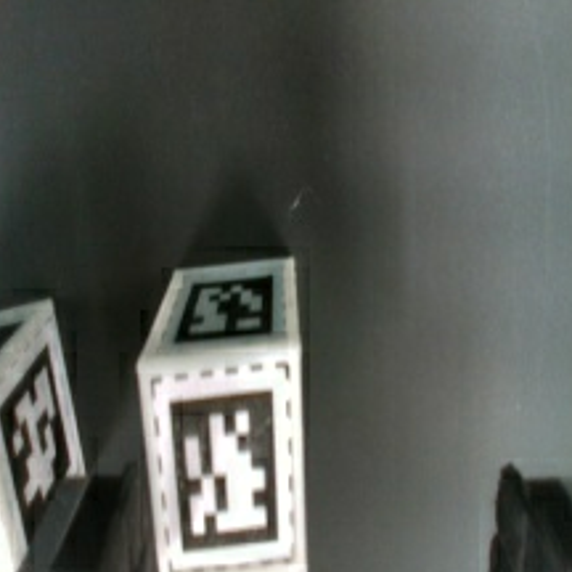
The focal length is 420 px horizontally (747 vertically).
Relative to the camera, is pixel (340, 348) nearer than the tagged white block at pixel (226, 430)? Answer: nope
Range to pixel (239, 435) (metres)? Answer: 0.083 metres
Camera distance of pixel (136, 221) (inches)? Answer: 4.1 inches
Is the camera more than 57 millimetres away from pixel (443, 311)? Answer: yep
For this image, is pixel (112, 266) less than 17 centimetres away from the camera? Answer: yep
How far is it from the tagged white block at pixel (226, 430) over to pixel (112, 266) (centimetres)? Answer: 4.4 centimetres
